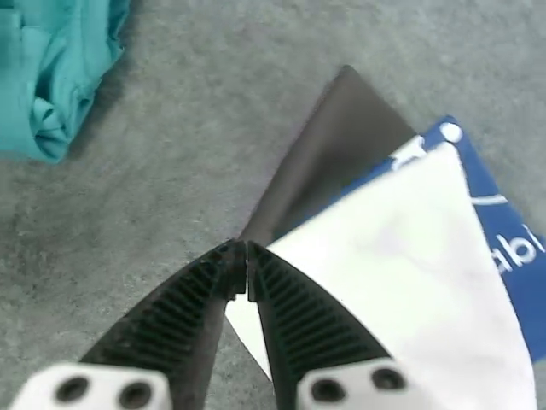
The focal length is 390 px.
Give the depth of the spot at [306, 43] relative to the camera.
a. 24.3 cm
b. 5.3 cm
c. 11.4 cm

a

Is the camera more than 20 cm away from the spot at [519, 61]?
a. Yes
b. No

a

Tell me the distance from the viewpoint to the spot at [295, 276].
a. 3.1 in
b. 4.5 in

b

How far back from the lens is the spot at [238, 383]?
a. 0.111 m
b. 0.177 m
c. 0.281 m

c

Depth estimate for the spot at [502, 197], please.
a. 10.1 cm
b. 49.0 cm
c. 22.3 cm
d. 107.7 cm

c

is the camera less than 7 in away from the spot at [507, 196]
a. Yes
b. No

b

